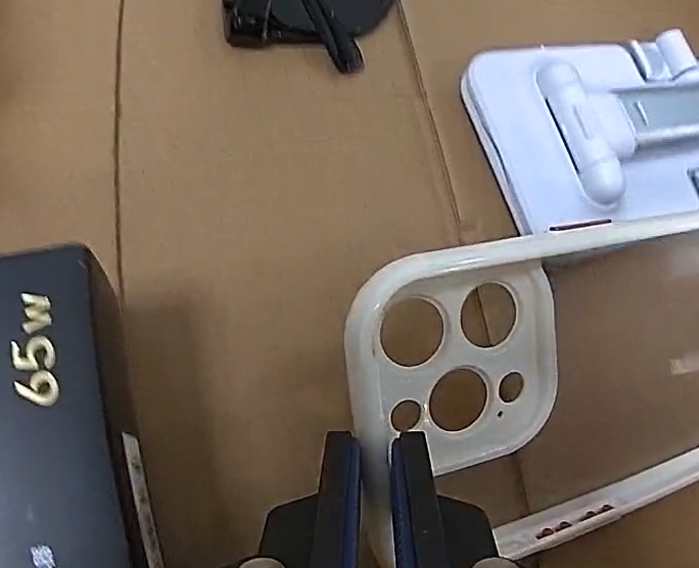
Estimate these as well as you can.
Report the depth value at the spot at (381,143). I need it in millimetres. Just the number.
185
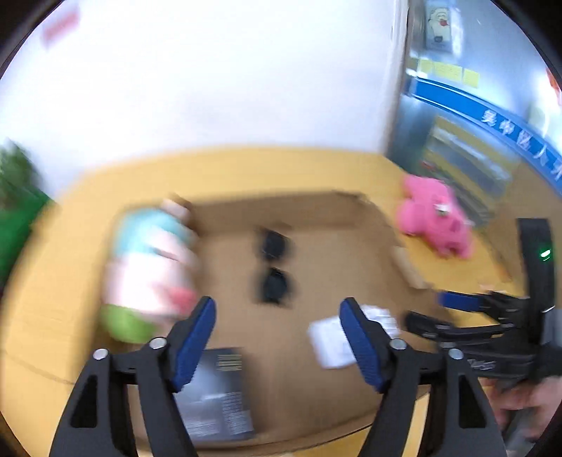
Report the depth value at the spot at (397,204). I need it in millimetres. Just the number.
604
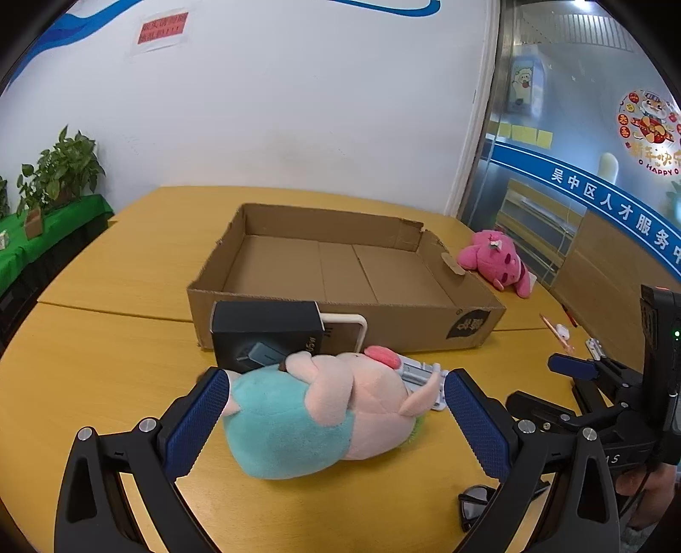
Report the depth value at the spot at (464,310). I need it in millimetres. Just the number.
366
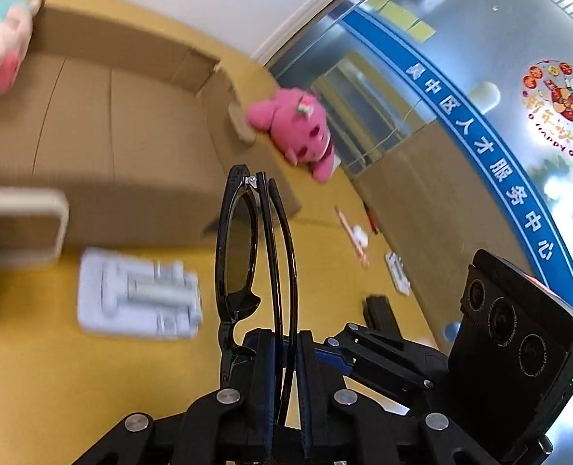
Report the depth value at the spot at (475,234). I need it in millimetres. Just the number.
719
